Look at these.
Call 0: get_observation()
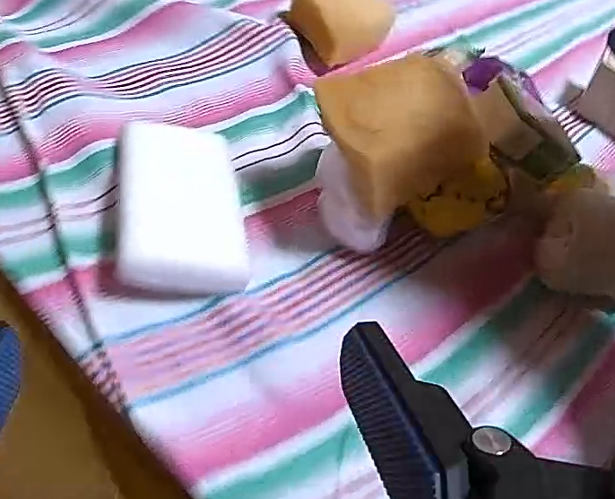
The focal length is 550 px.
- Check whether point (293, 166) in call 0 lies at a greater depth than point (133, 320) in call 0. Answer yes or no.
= Yes.
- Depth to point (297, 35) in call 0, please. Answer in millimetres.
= 365
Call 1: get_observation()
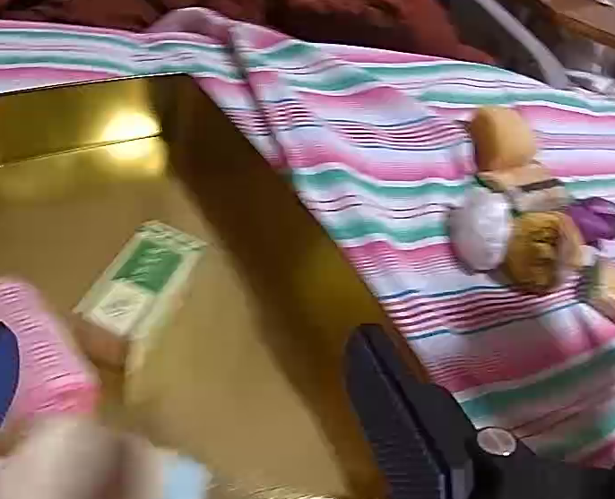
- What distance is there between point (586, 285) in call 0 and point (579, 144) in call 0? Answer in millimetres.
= 144
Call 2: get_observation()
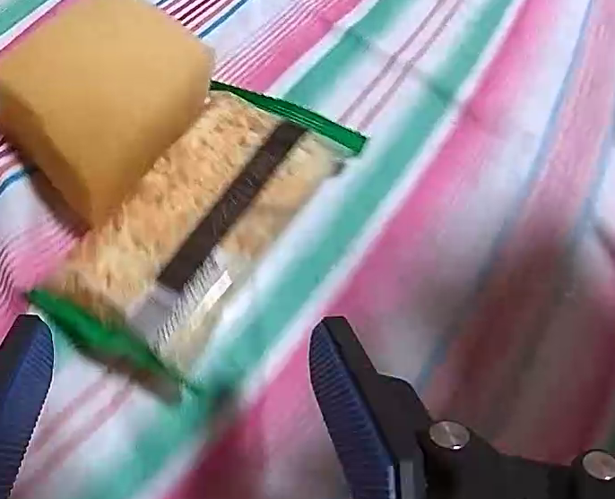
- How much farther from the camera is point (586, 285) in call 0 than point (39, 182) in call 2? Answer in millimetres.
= 100
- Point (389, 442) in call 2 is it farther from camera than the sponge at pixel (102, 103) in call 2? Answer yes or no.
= No.
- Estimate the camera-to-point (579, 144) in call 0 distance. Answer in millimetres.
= 366
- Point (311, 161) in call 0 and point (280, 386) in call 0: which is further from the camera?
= point (311, 161) in call 0
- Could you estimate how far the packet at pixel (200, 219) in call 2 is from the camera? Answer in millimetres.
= 160
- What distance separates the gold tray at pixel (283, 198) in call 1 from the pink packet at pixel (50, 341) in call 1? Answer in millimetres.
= 140
